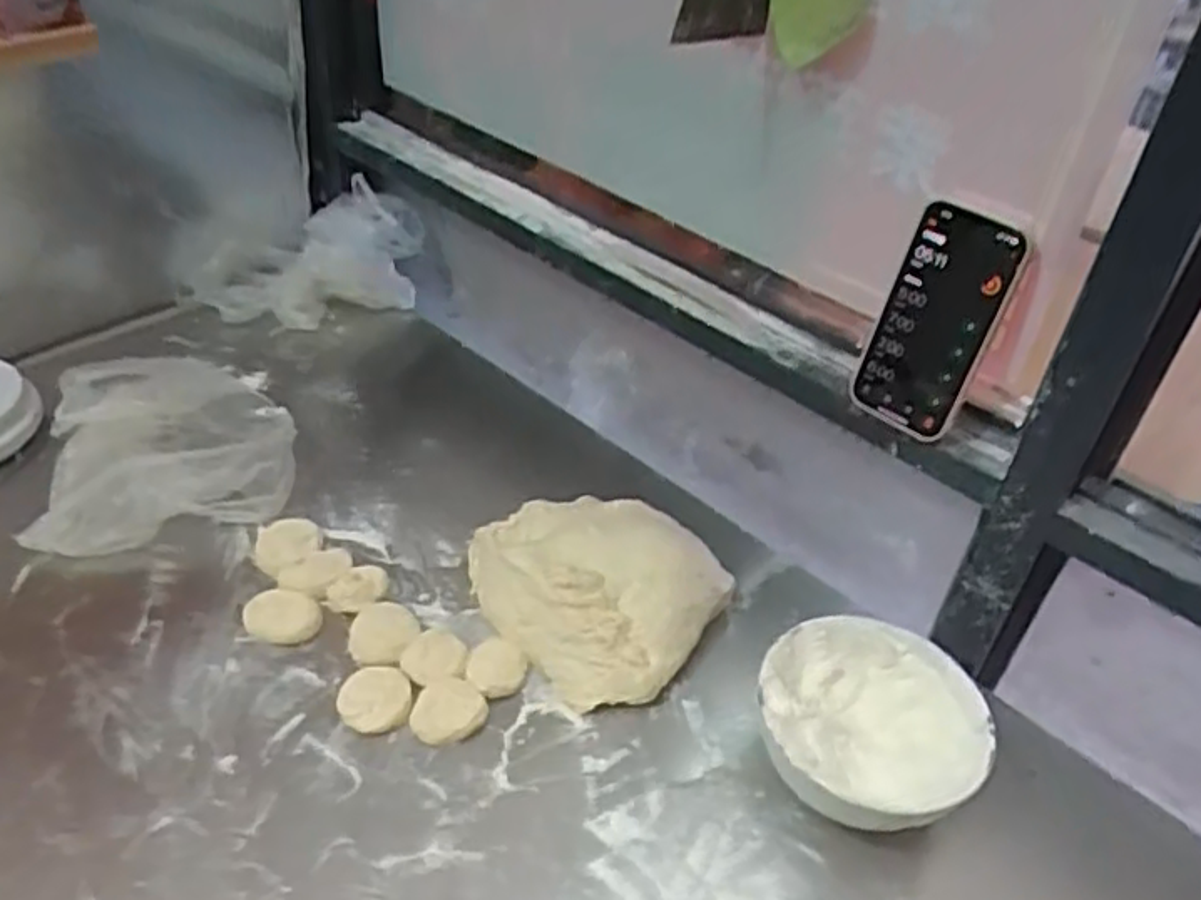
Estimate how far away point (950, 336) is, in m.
0.611
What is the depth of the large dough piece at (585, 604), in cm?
70.5
